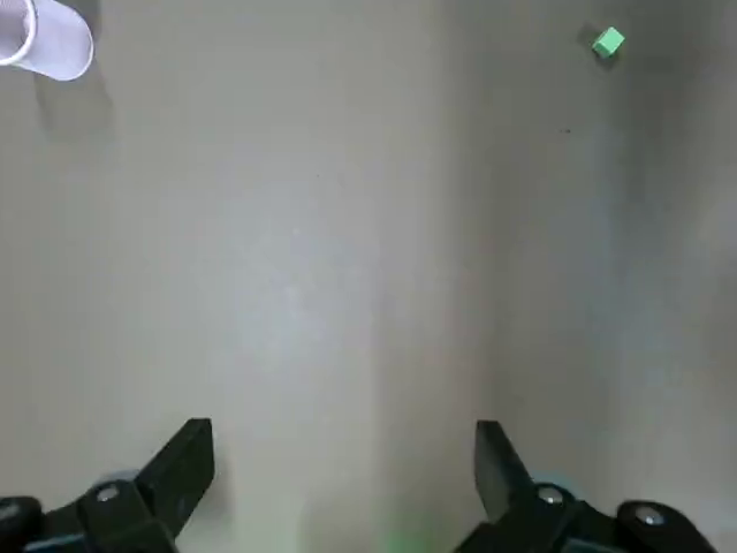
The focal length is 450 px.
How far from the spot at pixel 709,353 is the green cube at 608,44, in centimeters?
41.4 centimeters
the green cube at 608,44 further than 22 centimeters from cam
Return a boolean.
true
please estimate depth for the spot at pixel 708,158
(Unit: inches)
20.7 inches
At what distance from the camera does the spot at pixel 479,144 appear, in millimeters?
532 millimeters
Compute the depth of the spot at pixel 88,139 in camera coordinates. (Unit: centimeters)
54.9 centimeters
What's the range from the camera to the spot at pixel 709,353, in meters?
0.585 meters
